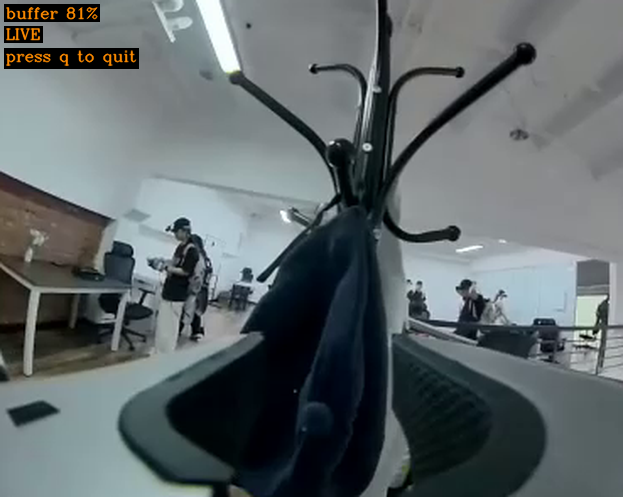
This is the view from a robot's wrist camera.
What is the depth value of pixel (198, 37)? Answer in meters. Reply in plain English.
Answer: I'd estimate 1.89 m.
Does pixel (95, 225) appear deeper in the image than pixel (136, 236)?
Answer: no
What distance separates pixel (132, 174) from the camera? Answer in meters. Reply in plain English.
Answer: Roughly 2.86 m.
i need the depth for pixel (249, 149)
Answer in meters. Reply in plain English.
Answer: Roughly 3.08 m.
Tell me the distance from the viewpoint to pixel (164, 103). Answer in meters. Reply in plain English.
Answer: It's roughly 2.98 m from the lens.
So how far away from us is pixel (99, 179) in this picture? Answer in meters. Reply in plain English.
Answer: 2.39 m.
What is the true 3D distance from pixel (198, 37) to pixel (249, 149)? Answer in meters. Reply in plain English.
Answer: Estimated: 1.45 m.
